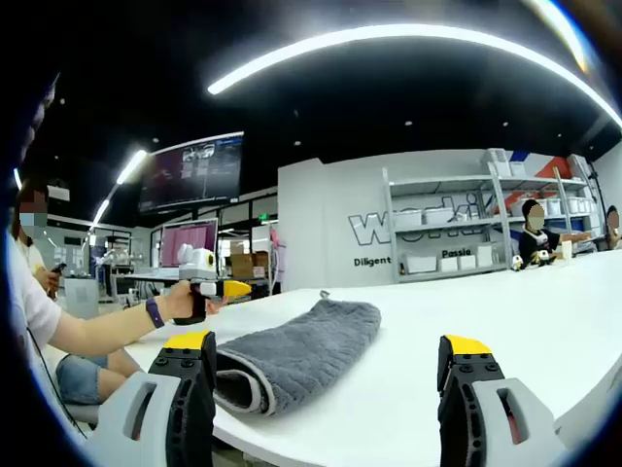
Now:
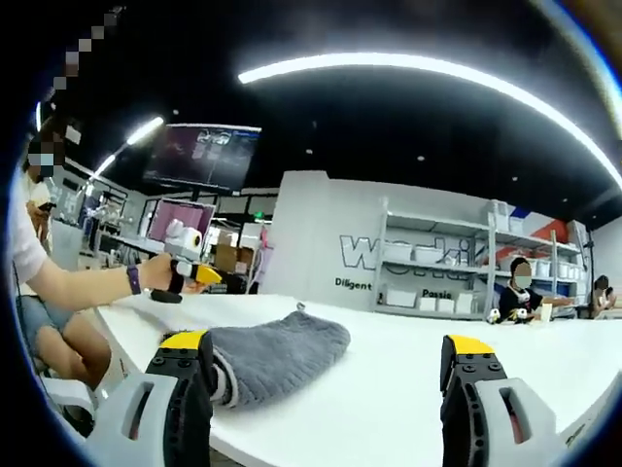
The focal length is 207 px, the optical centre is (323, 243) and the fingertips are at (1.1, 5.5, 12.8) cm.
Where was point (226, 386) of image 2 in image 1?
[261, 394]
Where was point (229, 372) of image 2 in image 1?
[261, 377]
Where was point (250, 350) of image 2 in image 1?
[282, 351]
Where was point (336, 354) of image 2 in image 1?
[370, 334]
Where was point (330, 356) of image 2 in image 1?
[365, 337]
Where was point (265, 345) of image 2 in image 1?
[296, 342]
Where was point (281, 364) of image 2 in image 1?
[316, 357]
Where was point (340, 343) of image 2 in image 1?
[372, 322]
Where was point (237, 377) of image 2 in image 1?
[270, 382]
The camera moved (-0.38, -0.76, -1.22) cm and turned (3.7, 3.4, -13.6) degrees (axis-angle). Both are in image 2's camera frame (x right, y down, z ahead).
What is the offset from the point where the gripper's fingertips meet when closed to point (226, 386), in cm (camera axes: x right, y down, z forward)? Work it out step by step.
Same point in image 1: (261, 394)
Lens distortion: too large to triangulate
Depth ≈ 13.6 cm
Right of the camera ≈ -8.6 cm
Down from the camera ≈ 12.7 cm
Offset = (right, down, depth) - fingertips = (-8.6, 12.7, 13.6) - (1.1, 5.5, 12.8) = (-9.7, 7.2, 0.8) cm
Between the fingers? no
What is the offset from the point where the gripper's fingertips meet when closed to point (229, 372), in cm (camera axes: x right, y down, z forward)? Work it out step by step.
Same point in image 1: (261, 377)
Lens distortion: too large to triangulate
Depth ≈ 14.6 cm
Right of the camera ≈ -8.5 cm
Down from the camera ≈ 11.6 cm
Offset = (right, down, depth) - fingertips = (-8.5, 11.6, 14.6) - (1.1, 5.5, 12.8) = (-9.6, 6.1, 1.8) cm
Between the fingers? no
